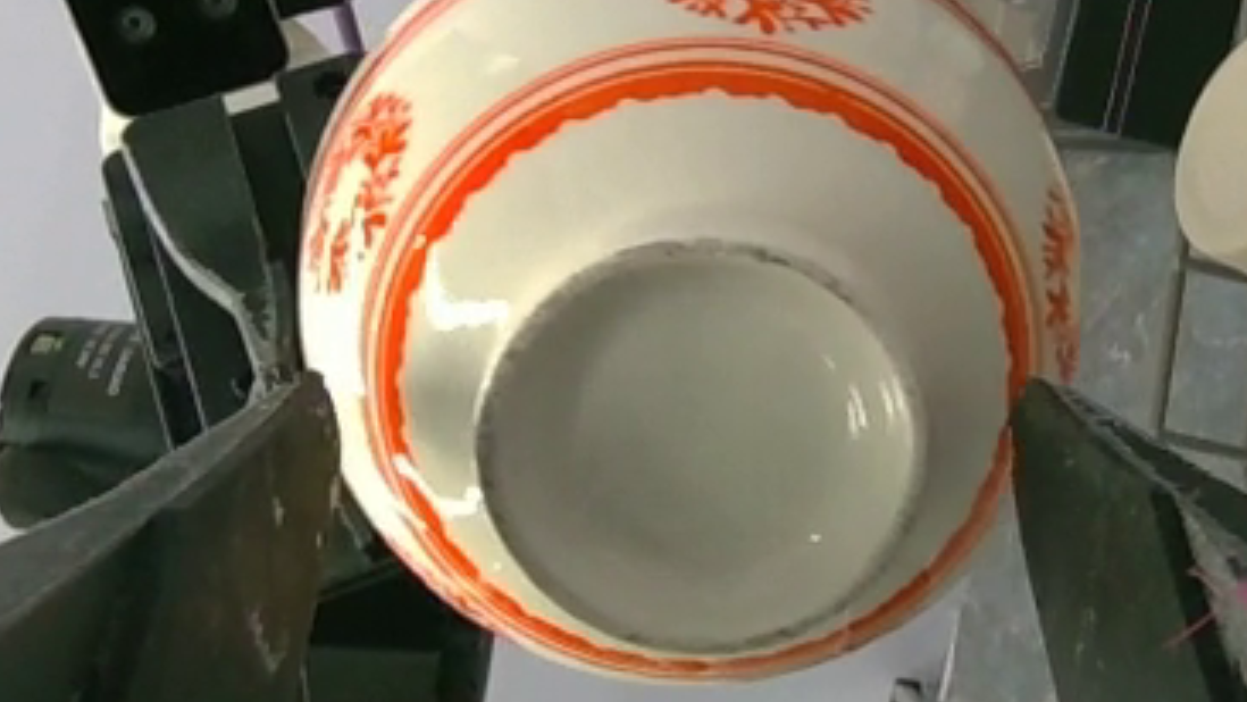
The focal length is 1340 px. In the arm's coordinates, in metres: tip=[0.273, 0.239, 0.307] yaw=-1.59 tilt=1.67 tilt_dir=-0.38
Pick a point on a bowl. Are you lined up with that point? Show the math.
Bowl: at (683, 291)
Spot straight below the gripper: (675, 410)
Offset right in the image ≈ 0.016 m
Offset up in the image ≈ -0.002 m
Image right, in the arm's axes = (cos(yaw), sin(yaw)) = (cos(-1.59), sin(-1.59)) = (-0.019, -1.000)
Image up, in the arm's axes = (-sin(yaw), cos(yaw)) = (1.000, -0.019)
Move = offset right · image right + offset up · image up = 0.016 · (-0.019, -1.000) + (-0.002) · (1.000, -0.019) = (-0.002, -0.016) m
New position = tip + move = (0.273, 0.239) + (-0.002, -0.016) = (0.271, 0.223) m
Length of the move = √((-0.002)² + (-0.016)²) = 0.016 m
Lined up (within 0.02 m)? 0.016 < 0.02, so yes
